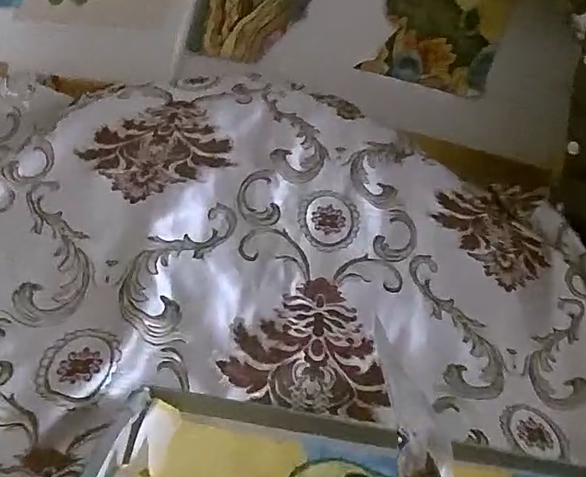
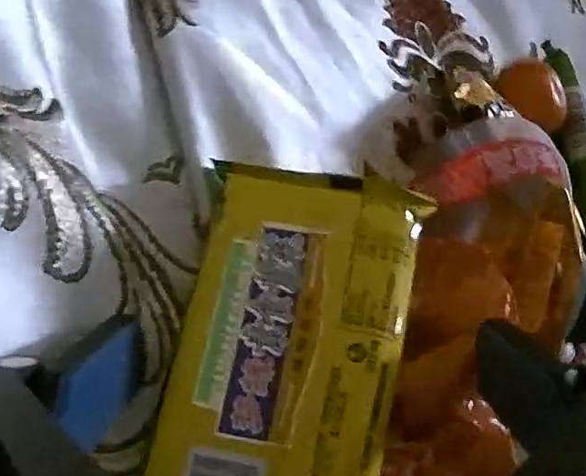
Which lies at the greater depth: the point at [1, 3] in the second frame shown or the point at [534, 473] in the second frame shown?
the point at [1, 3] in the second frame shown
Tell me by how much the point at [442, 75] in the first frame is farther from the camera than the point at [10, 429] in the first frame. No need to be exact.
74 centimeters
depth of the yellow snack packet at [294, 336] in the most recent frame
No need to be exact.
15 centimeters
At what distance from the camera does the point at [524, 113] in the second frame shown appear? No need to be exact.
27 centimeters
